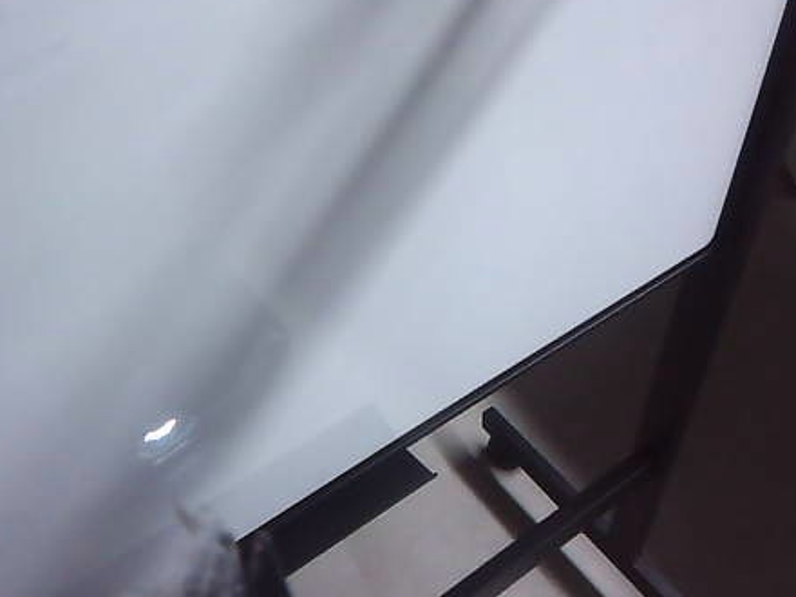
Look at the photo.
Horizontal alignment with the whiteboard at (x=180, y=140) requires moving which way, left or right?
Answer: Left.
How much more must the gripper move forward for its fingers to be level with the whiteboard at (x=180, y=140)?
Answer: 24.7 cm.
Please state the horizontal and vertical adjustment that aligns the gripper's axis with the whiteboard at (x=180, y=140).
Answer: Left: 4.9 cm, down: 4.8 cm.
